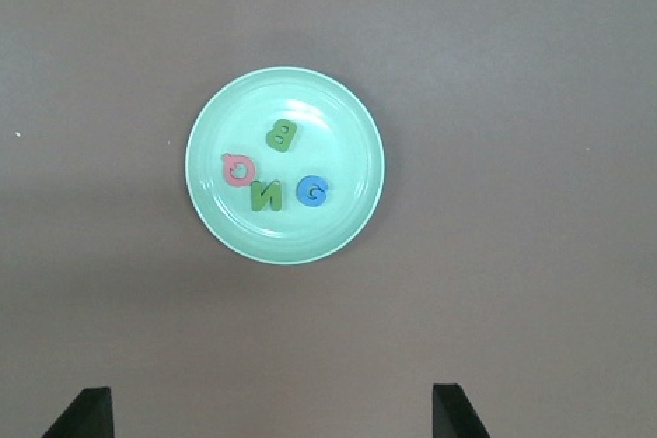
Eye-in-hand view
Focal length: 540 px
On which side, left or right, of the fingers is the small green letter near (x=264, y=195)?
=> The small green letter near (x=264, y=195) is positioned to the gripper's left.
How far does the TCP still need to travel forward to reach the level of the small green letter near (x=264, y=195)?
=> The forward distance from the fingertips along the approach axis to the small green letter near (x=264, y=195) is 402 mm.
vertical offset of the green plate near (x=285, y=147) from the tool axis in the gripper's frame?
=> The TCP, moving up or down in the tool frame to center on the green plate near (x=285, y=147), needs to go 65 mm up.
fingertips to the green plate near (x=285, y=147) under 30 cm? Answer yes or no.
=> No
